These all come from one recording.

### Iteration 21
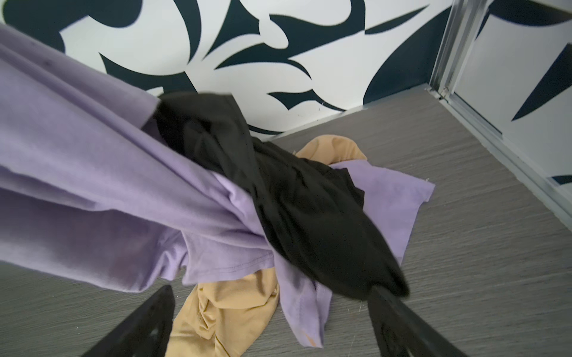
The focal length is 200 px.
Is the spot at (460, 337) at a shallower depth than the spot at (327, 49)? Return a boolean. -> true

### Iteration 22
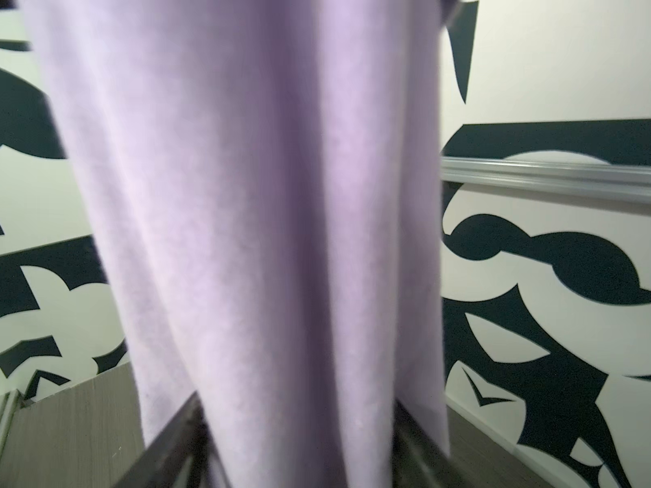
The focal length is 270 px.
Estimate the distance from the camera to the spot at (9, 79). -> 411 mm from the camera.
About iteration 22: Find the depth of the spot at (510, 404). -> The depth is 491 mm.
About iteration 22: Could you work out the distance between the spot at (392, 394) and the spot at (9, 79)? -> Straight line: 722 mm.
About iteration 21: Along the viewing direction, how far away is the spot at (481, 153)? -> 297 mm from the camera.
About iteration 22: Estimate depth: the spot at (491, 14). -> Somewhere near 383 mm.
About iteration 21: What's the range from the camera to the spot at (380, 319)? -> About 85 mm.
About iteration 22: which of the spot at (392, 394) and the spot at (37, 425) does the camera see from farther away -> Looks like the spot at (37, 425).
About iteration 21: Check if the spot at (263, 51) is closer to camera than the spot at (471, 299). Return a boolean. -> false
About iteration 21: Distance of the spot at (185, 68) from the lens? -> 374 mm, roughly.
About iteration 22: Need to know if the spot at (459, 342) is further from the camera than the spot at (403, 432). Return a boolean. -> true
